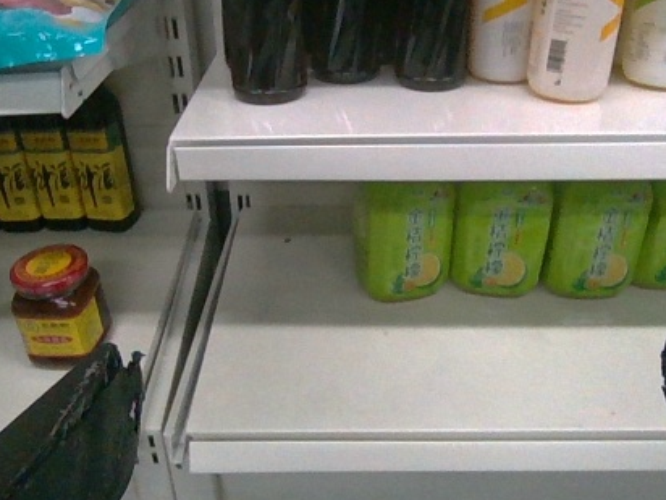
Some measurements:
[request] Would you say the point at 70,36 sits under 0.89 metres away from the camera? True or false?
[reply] true
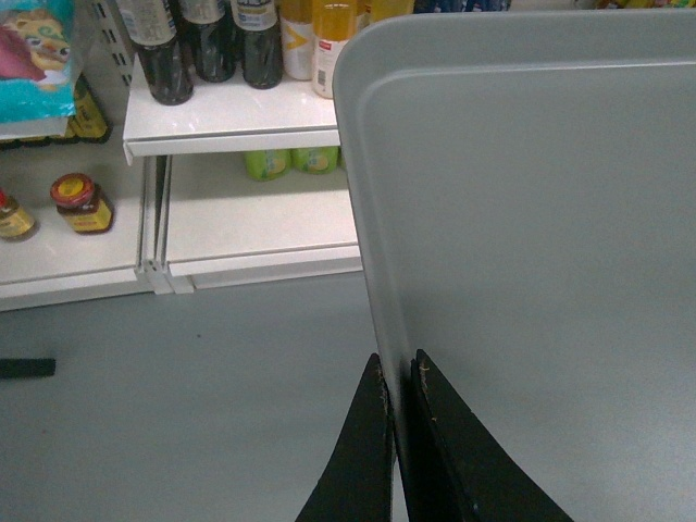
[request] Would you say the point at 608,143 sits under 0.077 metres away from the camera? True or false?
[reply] false
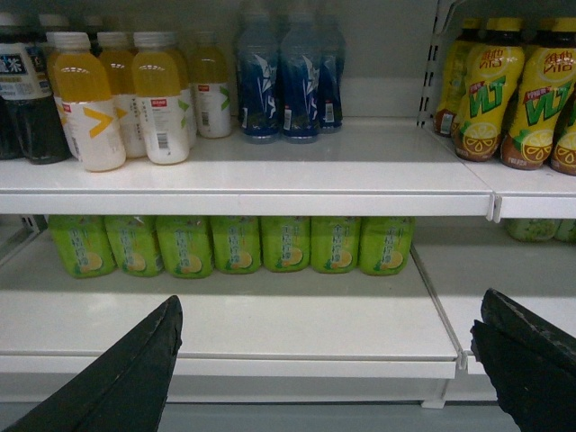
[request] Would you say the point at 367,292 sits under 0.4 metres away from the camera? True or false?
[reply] false
